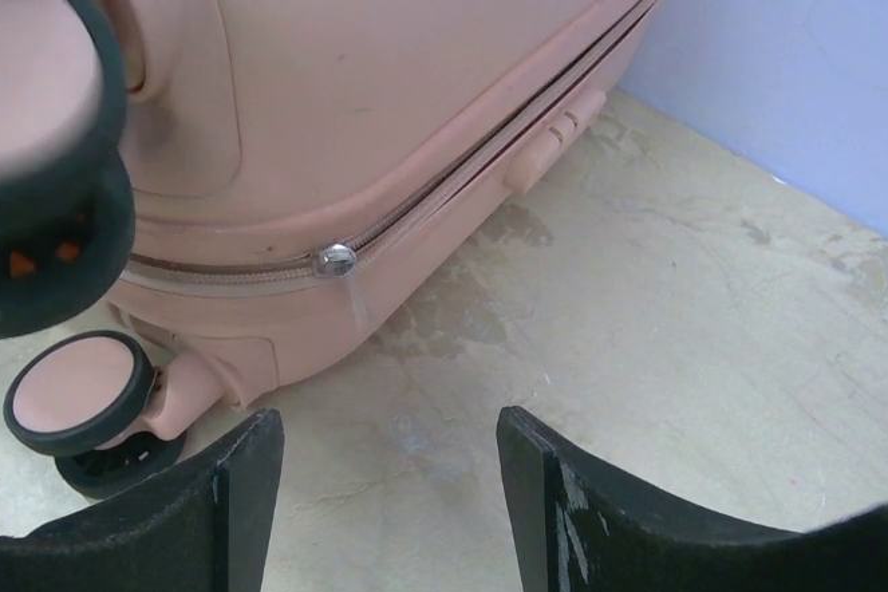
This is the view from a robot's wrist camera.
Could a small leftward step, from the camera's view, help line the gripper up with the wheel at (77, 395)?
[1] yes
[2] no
1
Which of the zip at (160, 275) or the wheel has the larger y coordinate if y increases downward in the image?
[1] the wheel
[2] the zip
1
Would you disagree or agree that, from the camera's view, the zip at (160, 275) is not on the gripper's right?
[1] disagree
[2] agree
2
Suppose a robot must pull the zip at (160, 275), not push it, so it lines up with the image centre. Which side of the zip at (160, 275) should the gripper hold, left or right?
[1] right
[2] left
1
